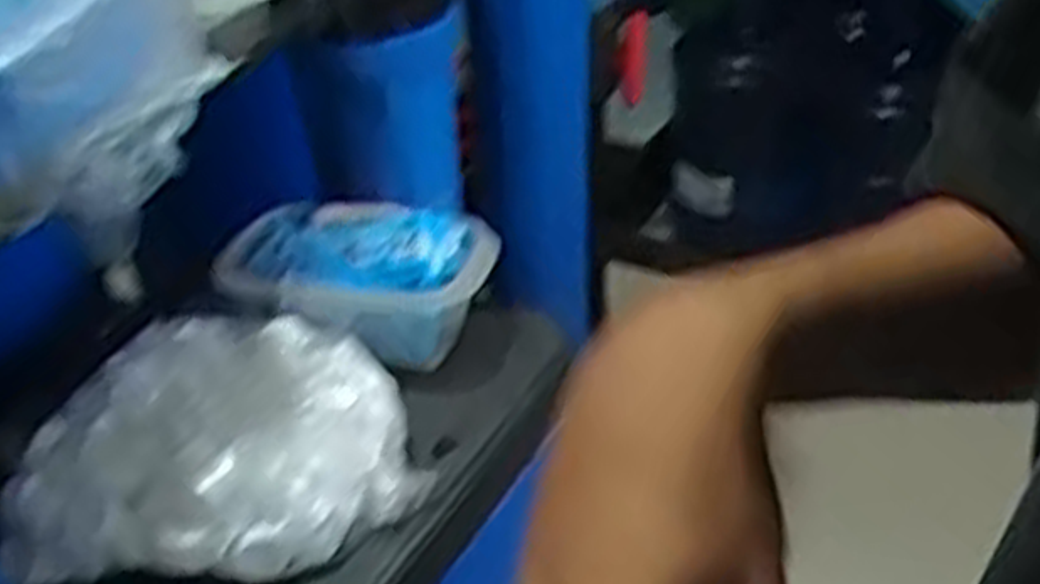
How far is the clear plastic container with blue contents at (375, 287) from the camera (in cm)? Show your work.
Endpoints: (233, 238), (460, 334)
True size ≈ 17.2 cm
Apparent size = √((460 - 233)² + (334 - 238)²) = 246 px
Focal length ≈ 1310 px
Distance = focal length · true size / apparent size = 1310 · 17.2 / 246 = 91.6 cm
